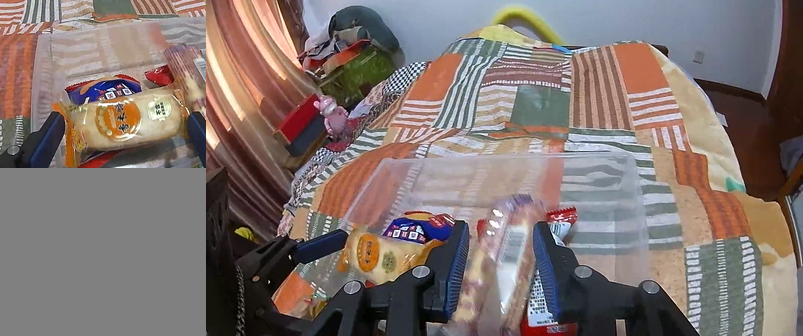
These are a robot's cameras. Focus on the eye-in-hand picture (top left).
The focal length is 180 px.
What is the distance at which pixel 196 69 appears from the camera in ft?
0.556

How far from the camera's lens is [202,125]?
0.086 meters

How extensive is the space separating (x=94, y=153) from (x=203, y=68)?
140 millimetres

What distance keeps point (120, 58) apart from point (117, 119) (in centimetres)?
15.0

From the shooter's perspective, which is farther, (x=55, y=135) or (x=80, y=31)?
(x=80, y=31)

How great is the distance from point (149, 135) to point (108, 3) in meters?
0.382

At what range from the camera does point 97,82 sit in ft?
0.547

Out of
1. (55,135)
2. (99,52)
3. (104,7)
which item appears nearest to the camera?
(55,135)

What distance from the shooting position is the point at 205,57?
0.245 metres

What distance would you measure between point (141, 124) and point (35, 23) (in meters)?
0.376

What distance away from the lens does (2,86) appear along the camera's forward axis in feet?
0.673

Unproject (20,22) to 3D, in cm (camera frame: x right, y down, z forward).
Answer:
(-20.9, -14.5, 38.9)

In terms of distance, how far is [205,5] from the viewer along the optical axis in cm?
41.7

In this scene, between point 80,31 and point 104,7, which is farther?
point 104,7

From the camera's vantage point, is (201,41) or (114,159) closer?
(114,159)

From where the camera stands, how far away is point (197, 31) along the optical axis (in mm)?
290

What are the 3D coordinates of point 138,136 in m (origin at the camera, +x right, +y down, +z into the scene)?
(0.024, 0.036, 0.116)

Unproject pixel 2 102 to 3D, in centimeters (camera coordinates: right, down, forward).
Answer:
(-12.6, 2.5, 19.6)

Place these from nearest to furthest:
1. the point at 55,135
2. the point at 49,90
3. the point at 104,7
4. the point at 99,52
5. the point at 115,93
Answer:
the point at 55,135
the point at 115,93
the point at 49,90
the point at 99,52
the point at 104,7

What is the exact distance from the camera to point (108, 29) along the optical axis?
29.7 centimetres

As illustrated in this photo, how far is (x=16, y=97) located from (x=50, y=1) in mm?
309

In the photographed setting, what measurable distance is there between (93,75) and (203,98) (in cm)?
14.1

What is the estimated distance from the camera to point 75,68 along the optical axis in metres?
0.245
